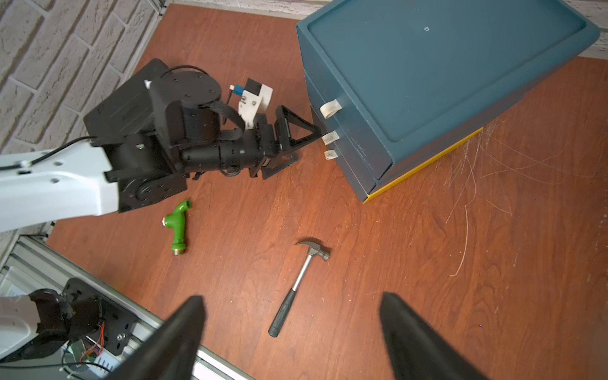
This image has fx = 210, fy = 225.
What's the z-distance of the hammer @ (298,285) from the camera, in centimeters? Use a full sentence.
Seen from the camera, the hammer @ (298,285) lies at a depth of 38.3 centimeters.
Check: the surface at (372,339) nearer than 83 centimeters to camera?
yes
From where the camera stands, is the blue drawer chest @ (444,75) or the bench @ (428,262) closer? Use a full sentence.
Out of the blue drawer chest @ (444,75) and the bench @ (428,262), closest to the camera is the blue drawer chest.
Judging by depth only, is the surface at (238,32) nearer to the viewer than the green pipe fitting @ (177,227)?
no
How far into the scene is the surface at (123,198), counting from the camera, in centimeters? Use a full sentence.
The surface at (123,198) has a depth from the camera of 23.9 centimeters.
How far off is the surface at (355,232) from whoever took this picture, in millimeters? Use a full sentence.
The range from the camera to the surface at (355,232) is 387 millimeters.
